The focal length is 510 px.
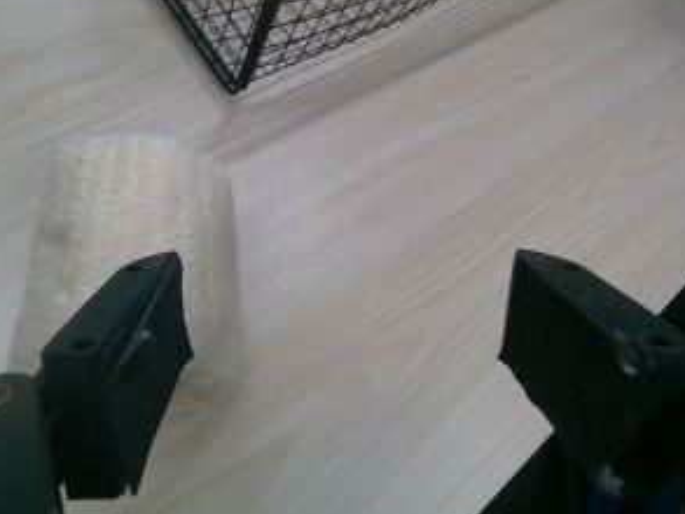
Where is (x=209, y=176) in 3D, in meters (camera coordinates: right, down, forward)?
(-0.042, -0.025, 0.155)

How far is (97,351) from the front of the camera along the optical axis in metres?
0.064

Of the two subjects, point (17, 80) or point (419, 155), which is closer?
point (17, 80)

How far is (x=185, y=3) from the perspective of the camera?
0.771 ft

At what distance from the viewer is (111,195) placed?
0.136 m

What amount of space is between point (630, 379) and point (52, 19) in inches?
9.54

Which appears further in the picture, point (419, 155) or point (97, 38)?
point (419, 155)

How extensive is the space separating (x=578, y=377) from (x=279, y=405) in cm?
13.7

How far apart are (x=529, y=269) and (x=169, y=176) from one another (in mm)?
100

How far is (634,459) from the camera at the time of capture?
73 millimetres

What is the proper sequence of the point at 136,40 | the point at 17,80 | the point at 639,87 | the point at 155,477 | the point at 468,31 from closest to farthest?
the point at 155,477
the point at 17,80
the point at 136,40
the point at 468,31
the point at 639,87

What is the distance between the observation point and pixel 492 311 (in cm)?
25.0

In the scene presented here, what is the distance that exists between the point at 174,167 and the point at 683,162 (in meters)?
0.344

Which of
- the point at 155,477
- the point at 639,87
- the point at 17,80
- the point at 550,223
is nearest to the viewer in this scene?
the point at 155,477

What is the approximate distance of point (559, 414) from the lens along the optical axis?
86 mm

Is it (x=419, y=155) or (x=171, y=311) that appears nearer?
(x=171, y=311)

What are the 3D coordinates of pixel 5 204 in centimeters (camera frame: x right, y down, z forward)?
(-12.5, -2.0, 17.7)

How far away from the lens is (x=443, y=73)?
29.0 centimetres

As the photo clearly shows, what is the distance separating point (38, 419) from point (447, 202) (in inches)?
8.95

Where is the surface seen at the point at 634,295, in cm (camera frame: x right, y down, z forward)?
(15.9, 2.1, 29.2)

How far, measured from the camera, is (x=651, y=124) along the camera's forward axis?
351 mm

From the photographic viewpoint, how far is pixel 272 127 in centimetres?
23.4

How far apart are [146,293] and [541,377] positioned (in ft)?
0.225
